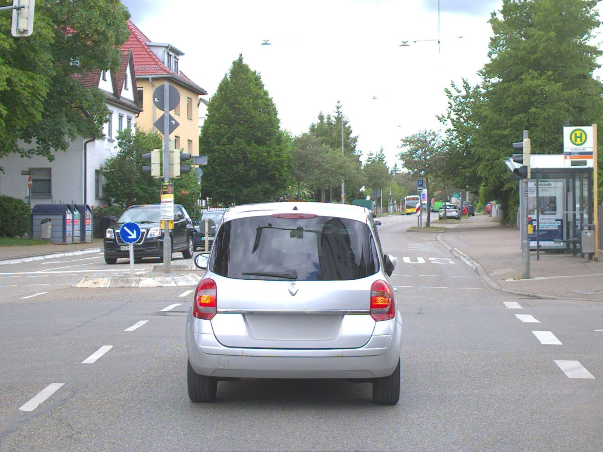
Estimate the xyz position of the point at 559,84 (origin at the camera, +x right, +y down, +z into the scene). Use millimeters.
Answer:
(13352, -7303, 66861)

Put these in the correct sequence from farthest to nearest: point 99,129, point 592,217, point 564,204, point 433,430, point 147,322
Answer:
point 99,129
point 564,204
point 592,217
point 147,322
point 433,430

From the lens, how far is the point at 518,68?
71.3 m

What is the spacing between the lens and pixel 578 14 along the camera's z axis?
67203mm

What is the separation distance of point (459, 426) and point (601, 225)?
24702 mm

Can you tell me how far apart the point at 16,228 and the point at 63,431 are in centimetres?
4752

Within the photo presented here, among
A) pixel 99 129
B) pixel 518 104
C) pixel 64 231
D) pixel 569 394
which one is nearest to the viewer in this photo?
pixel 569 394

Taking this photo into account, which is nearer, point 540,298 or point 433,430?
point 433,430

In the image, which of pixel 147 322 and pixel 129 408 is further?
pixel 147 322

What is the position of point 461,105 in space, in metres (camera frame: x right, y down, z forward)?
(9.30, -6.97, 75.27)

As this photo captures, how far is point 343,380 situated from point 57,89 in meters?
41.1

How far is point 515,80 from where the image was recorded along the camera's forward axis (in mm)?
70664

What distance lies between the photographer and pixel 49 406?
10122 mm

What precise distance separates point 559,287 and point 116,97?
35.7 meters

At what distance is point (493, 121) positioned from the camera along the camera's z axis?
237 feet

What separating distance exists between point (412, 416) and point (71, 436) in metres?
2.62

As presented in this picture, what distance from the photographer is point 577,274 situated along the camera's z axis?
29.7m

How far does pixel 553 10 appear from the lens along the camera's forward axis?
2720 inches

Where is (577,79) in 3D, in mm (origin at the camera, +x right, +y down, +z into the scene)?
(14421, -7589, 67346)

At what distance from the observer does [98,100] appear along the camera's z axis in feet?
172

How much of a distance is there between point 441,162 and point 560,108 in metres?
8.20

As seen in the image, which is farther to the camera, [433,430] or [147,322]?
[147,322]

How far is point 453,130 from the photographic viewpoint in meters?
73.5
